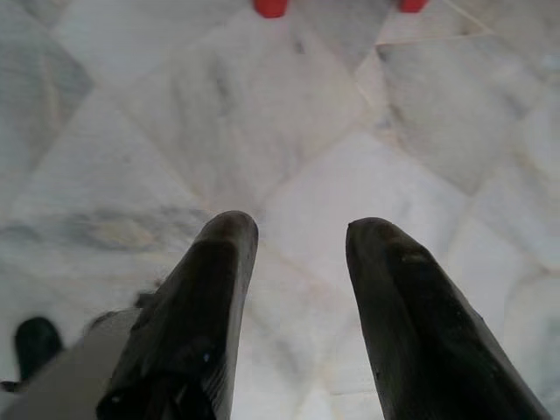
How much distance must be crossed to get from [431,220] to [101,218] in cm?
61.4

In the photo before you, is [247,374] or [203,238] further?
[247,374]

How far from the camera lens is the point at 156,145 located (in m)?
0.647

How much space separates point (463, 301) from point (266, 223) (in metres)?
0.593

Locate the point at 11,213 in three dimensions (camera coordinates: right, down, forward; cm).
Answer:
(-47.4, 1.1, 62.1)

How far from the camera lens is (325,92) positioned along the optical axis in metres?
0.671

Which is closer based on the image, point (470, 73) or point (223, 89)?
point (223, 89)

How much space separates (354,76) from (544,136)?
0.466 m

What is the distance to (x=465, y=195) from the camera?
700mm

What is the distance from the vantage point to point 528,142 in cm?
77.0

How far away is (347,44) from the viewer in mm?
684

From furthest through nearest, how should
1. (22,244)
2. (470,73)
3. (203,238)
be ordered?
(470,73)
(22,244)
(203,238)

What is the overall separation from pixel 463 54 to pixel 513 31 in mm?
154

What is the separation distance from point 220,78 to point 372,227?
0.642m

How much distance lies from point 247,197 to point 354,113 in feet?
0.857

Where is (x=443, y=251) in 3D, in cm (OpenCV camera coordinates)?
(31.3, 8.4, 67.0)

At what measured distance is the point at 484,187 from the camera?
0.717 meters

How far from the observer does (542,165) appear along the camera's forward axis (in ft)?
2.499

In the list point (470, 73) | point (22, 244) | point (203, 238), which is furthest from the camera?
point (470, 73)

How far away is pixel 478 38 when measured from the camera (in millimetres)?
787

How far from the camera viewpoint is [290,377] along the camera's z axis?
638 mm

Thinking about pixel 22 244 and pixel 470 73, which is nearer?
pixel 22 244

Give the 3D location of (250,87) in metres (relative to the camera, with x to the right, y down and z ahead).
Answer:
(-0.054, -0.226, 0.665)
